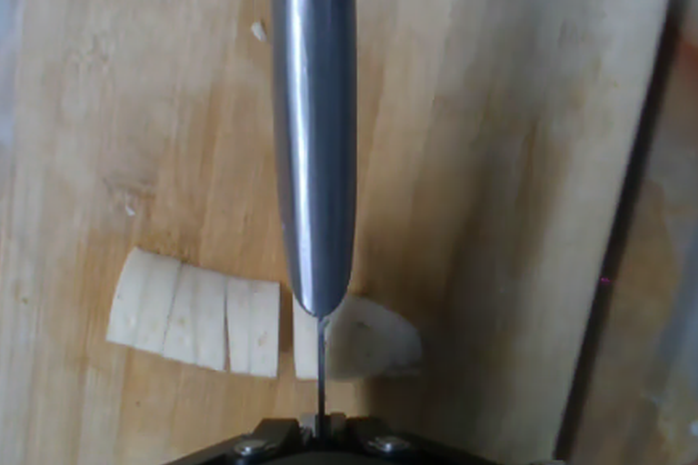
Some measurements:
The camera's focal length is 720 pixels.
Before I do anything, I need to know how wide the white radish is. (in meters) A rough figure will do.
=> Somewhere near 0.02 m.
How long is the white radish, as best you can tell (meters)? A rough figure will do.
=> Best guess, 0.04 m.
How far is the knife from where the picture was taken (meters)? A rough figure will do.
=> Roughly 0.14 m from the viewpoint.
